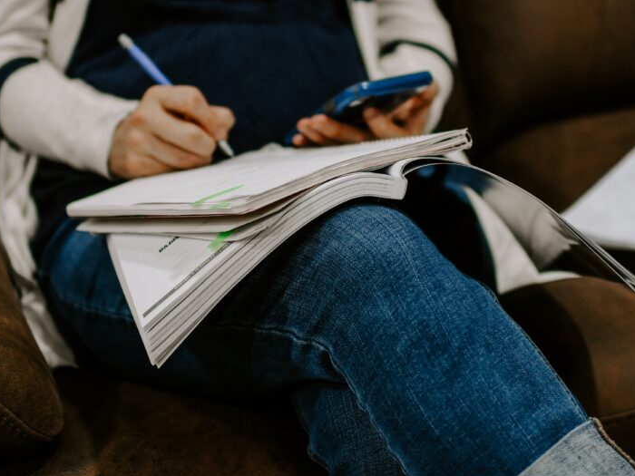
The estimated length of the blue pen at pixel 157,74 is 14.0 cm.
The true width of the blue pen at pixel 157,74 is 1.0 cm.
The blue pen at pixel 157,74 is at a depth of 83.2 cm.
